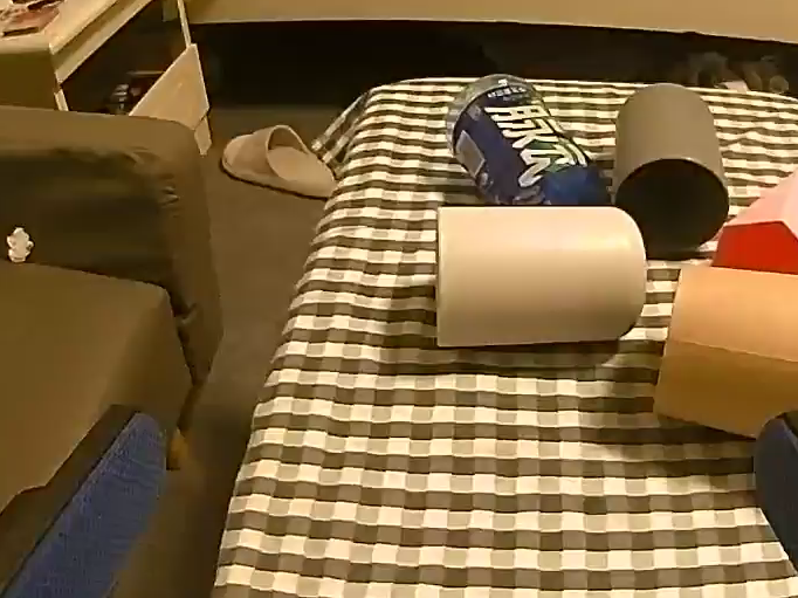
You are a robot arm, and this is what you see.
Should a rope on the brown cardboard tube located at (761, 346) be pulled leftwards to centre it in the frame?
yes
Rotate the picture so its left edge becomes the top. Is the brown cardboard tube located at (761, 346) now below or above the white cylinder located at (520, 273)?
below
